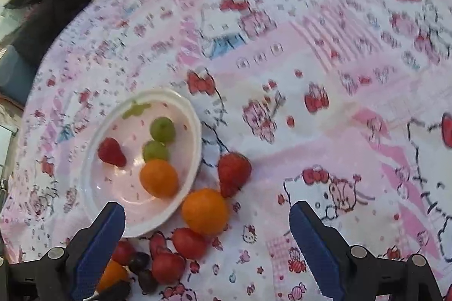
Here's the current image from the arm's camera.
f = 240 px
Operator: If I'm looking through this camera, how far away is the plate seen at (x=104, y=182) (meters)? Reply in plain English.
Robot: The depth of the plate seen at (x=104, y=182) is 0.312 meters.
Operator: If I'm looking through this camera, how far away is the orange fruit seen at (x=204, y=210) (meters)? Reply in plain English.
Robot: The depth of the orange fruit seen at (x=204, y=210) is 0.198 meters.
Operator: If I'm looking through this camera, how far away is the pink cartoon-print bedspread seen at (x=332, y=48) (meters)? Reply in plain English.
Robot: The depth of the pink cartoon-print bedspread seen at (x=332, y=48) is 0.213 meters.
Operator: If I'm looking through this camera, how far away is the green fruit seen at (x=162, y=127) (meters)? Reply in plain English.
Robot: The depth of the green fruit seen at (x=162, y=127) is 0.276 meters.
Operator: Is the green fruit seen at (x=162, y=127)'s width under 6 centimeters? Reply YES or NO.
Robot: YES
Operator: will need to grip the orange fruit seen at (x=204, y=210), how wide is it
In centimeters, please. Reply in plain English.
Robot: The width of the orange fruit seen at (x=204, y=210) is 4.1 centimeters.
